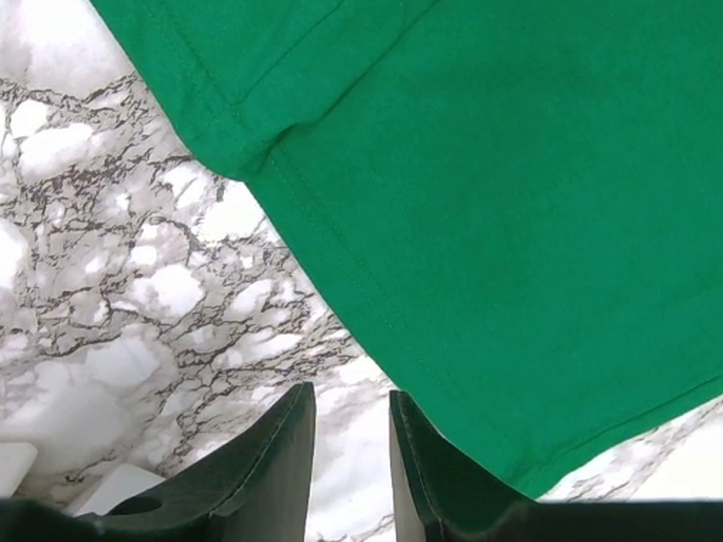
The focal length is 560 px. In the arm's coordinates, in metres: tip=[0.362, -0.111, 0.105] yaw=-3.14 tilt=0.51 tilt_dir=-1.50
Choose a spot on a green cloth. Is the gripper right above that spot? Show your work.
Green cloth: at (547, 188)
Where the gripper would land: (364, 301)
Gap right in the image ≈ 0.069 m
Gap up in the image ≈ 0.046 m
Image right, in the arm's axes = (cos(yaw), sin(yaw)) = (cos(-3.14), sin(-3.14)) = (-1.000, -0.002)
Image up, in the arm's axes = (-sin(yaw), cos(yaw)) = (0.002, -1.000)
Move = gap right × image right + gap up × image up = 0.069 × (-1.000, -0.002) + 0.046 × (0.002, -1.000) = (-0.069, -0.046) m
Target = tip + move = (0.362, -0.111) + (-0.069, -0.046) = (0.293, -0.157) m
Distance to move = √((-0.069)² + (-0.046)²) = 0.083 m
Lined up (within 0.02 m)? 0.083 ≥ 0.02, so no
